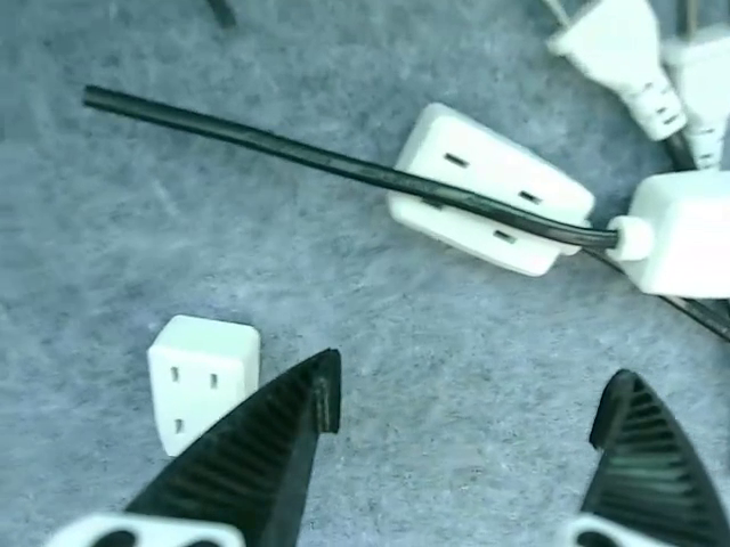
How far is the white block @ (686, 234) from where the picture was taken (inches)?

Around 5.1 inches

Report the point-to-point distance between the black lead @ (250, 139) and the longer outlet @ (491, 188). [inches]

Around 2.4 inches

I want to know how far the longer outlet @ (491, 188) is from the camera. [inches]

Around 5.2 inches

